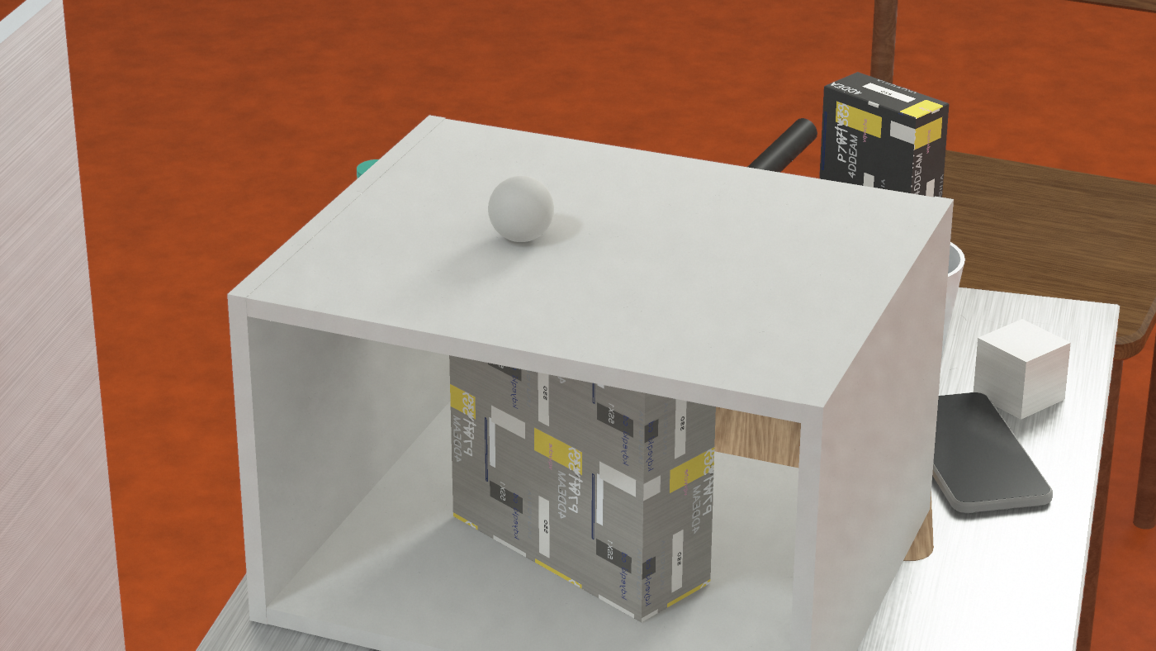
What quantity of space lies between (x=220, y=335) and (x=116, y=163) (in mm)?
647

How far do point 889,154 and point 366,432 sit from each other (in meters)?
0.46

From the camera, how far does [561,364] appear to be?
4.692 ft

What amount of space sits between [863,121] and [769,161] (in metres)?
0.18

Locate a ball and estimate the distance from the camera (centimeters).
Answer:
(521, 208), 153.2 centimeters

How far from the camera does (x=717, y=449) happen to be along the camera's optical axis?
5.859 ft

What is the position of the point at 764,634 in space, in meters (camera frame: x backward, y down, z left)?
(-1.567, 0.188, -0.113)

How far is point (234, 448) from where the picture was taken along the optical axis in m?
3.44

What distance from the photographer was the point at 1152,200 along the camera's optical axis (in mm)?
3052

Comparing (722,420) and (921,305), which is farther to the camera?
(722,420)

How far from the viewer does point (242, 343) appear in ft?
4.94

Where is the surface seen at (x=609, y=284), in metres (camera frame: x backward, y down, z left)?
(-1.508, -0.024, -0.019)

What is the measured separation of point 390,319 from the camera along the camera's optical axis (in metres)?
1.47

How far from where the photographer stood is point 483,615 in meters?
1.58

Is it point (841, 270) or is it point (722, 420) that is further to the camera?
point (722, 420)

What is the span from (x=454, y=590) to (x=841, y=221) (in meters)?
0.33

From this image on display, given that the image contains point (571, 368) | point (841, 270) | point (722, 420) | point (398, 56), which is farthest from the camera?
point (398, 56)

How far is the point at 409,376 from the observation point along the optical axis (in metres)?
1.74
